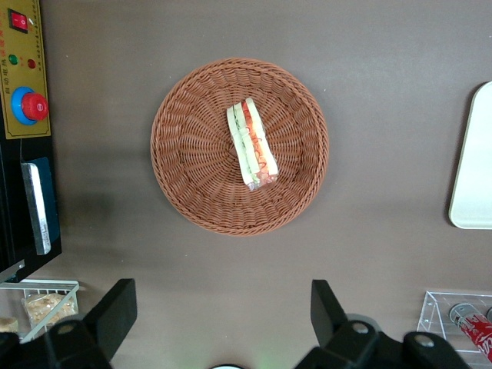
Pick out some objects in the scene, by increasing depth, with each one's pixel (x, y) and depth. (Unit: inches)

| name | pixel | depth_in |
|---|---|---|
| wrapped sandwich | [258, 167] | 16.7 |
| brown wicker basket | [195, 164] | 21.3 |
| white plastic tray | [471, 200] | 21.5 |
| red soda can | [473, 324] | 22.2 |
| packaged bread | [37, 307] | 23.5 |
| white wire basket | [24, 288] | 24.0 |
| white wire basket | [434, 318] | 24.4 |

